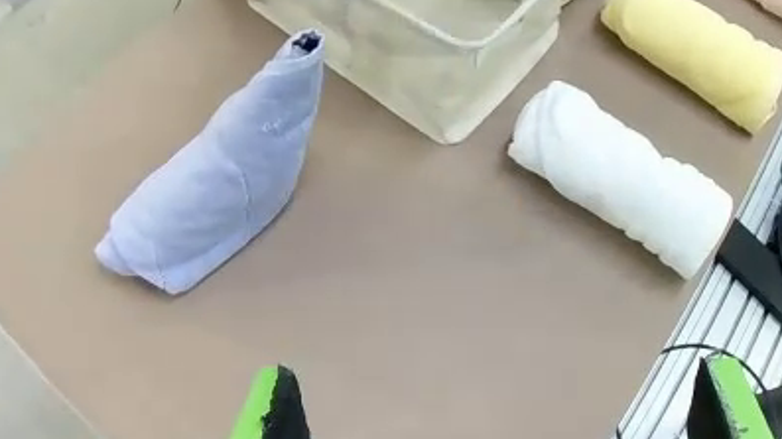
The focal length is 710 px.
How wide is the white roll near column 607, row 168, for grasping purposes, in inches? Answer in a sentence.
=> It measures about 3.3 inches.
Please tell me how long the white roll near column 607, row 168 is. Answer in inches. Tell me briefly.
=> 8.3 inches.
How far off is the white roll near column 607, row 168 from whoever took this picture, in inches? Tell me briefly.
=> 24.5 inches or so.
